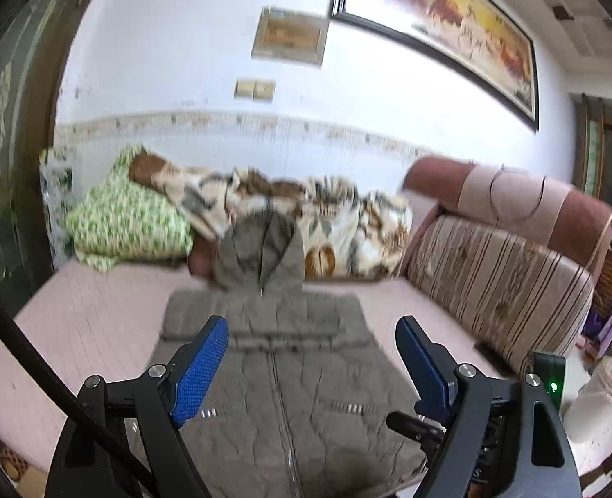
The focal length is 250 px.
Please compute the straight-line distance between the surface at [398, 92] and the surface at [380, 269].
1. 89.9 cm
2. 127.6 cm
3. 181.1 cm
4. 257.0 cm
1.
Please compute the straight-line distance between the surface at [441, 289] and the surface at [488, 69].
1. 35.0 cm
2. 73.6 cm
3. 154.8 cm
3.
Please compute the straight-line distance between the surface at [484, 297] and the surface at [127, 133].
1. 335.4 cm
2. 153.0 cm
2.
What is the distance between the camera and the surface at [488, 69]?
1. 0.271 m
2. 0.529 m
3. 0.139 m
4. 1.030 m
4.
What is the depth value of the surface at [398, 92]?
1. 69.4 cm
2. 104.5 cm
2.
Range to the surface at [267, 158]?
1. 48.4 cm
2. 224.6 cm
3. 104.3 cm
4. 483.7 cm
3.
